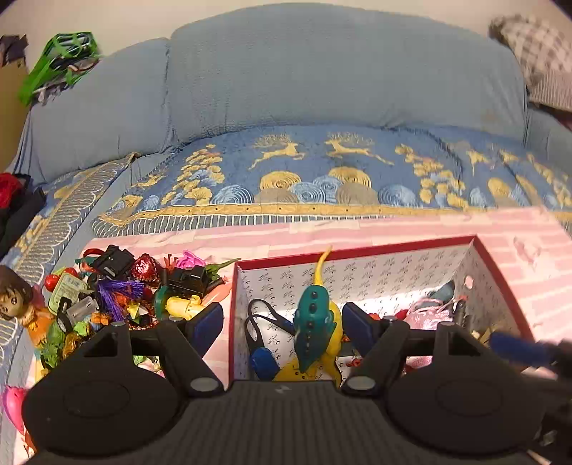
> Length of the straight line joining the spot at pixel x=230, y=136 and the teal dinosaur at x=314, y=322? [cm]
76
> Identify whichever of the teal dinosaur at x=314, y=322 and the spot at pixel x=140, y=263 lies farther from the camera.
spot at pixel x=140, y=263
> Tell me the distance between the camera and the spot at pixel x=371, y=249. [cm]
28
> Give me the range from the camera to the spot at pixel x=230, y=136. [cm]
80
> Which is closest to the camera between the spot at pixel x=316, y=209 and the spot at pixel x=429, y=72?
spot at pixel x=316, y=209
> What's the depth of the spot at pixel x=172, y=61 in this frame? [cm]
77
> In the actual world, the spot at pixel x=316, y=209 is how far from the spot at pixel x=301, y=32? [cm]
68
